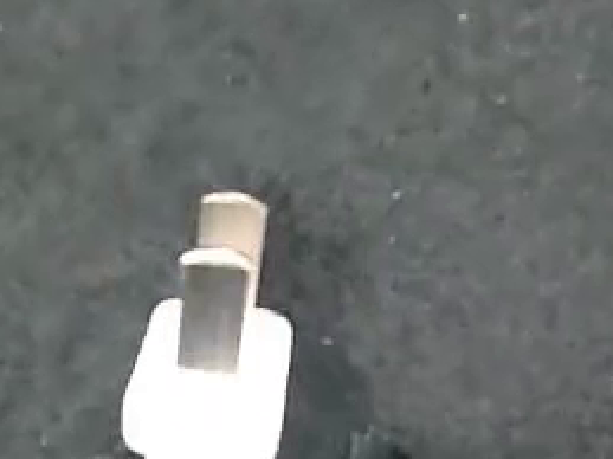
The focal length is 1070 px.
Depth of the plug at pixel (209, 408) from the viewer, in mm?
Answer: 103 millimeters
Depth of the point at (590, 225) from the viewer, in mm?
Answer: 119 millimeters
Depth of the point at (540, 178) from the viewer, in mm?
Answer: 117 millimeters
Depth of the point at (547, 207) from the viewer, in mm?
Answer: 118 millimeters
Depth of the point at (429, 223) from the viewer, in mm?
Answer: 116 millimeters
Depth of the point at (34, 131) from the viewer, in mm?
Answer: 108 millimeters
